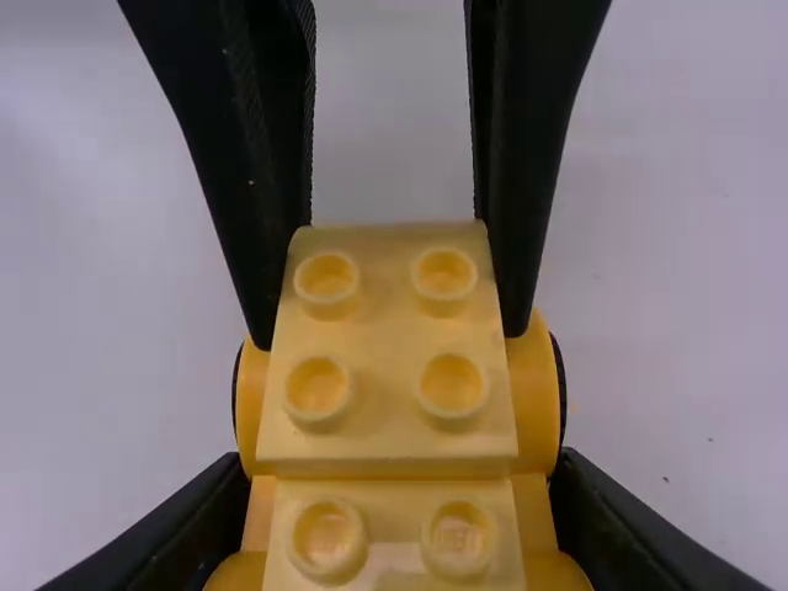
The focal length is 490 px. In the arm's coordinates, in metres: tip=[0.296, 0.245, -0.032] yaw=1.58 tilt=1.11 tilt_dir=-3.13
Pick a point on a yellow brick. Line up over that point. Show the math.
Yellow brick: pixel (390, 418)
Going straight down, the gripper lands at: (398, 478)
Error right in the picture ≈ 0.000 m
Error up in the picture ≈ -0.004 m
Picture right, in the arm's axes = (cos(yaw), sin(yaw)) = (cos(1.58), sin(1.58)) = (-0.009, 1.000)
Picture up, in the arm's axes = (-sin(yaw), cos(yaw)) = (-1.000, -0.009)
Move = error right × picture right + error up × picture up = 0.000 × (-0.009, 1.000) + (-0.004) × (-1.000, -0.009) = (0.004, 0.000) m
Goal = tip + move = (0.296, 0.245) + (0.004, 0.000) = (0.300, 0.245) m
Distance to move = √(0.004² + 0.000²) = 0.004 m
Lined up before moving (within 0.02 m)? 0.004 < 0.02, so yes
